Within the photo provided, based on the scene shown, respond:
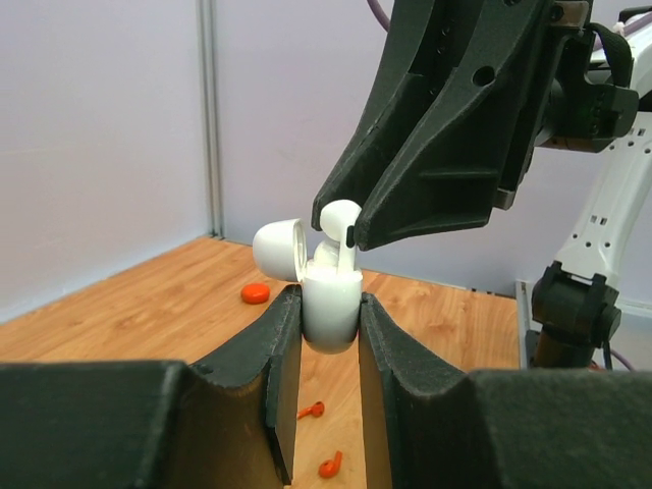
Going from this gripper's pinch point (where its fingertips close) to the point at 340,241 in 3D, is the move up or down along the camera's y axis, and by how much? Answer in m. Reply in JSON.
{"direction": "up", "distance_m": 0.021}

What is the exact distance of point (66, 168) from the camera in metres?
0.655

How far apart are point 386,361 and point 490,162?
126 millimetres

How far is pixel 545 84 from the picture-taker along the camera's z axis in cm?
17.1

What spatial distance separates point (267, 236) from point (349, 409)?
36.7cm

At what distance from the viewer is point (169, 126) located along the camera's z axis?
846 mm

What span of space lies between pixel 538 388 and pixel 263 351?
0.208ft

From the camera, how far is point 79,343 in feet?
1.781

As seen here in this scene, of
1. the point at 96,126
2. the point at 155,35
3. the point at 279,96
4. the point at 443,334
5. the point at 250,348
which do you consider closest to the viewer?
the point at 250,348

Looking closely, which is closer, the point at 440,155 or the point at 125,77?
the point at 440,155

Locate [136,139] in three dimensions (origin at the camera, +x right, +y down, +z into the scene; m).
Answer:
(-0.384, -0.213, 0.773)

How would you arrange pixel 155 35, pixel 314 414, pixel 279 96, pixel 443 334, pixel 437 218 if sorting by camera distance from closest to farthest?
pixel 437 218 < pixel 314 414 < pixel 443 334 < pixel 155 35 < pixel 279 96

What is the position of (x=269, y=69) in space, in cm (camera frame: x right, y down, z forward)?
(-13.8, -39.2, 87.0)

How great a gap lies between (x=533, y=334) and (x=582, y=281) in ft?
0.566

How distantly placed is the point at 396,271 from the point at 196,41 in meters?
0.679

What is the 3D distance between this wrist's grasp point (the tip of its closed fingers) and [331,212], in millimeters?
32

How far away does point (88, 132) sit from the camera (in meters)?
0.678

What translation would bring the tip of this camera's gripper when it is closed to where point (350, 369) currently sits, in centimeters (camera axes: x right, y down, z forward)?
(2.5, 14.0, 37.3)

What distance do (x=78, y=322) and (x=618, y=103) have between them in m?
0.691

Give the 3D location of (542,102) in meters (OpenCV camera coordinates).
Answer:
(0.093, -0.064, 0.174)

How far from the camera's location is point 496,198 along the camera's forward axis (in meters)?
0.187

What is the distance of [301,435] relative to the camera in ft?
1.360

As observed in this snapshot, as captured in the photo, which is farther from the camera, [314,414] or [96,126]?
[96,126]

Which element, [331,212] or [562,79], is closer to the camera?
[331,212]

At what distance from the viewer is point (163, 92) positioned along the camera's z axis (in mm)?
813

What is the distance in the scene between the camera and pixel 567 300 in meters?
0.455

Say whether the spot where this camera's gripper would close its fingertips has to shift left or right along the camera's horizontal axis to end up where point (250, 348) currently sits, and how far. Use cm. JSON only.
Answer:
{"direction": "left", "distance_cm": 1.7}
